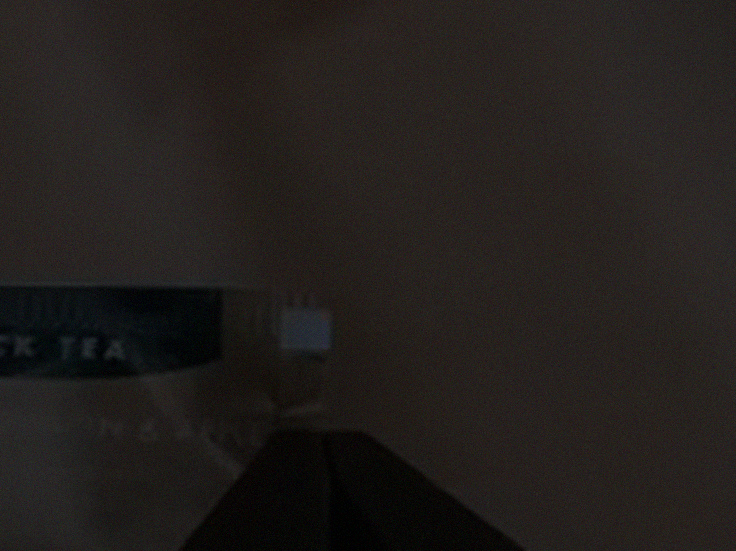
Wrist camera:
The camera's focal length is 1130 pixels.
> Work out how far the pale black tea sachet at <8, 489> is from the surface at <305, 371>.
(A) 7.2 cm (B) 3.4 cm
B
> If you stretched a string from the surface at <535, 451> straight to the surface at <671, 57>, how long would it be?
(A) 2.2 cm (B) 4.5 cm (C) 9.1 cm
B
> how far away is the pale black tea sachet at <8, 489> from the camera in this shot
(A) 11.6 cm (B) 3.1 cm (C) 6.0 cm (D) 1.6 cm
A
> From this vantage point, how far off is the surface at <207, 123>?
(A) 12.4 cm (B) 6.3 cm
A
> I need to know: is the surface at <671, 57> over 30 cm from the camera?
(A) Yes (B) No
B
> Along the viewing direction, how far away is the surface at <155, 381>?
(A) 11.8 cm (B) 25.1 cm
A
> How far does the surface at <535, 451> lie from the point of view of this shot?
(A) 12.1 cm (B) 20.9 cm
A
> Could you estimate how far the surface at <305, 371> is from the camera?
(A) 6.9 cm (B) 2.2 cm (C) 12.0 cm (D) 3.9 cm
C
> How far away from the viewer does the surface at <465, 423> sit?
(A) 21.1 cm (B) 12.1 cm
B
